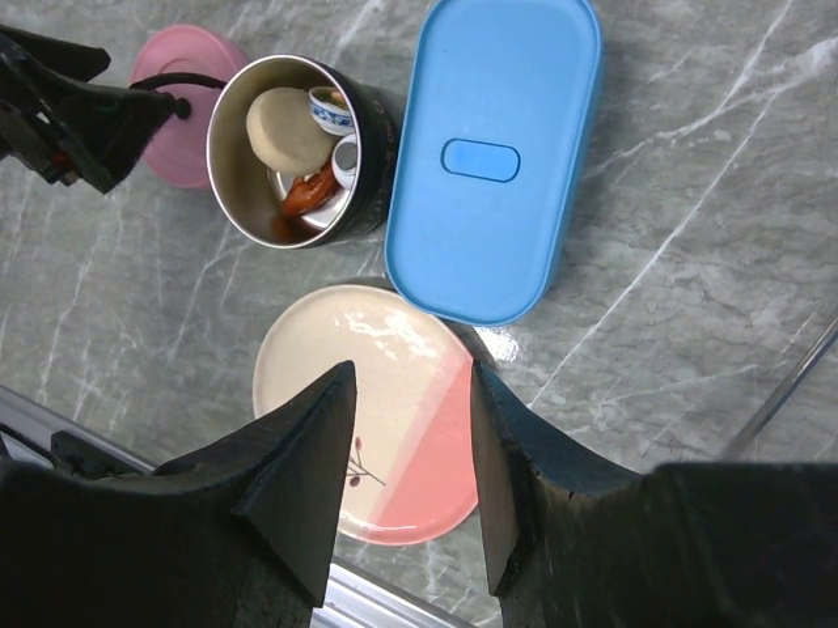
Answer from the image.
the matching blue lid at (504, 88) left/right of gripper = right
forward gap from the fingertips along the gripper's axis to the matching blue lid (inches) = 7.5
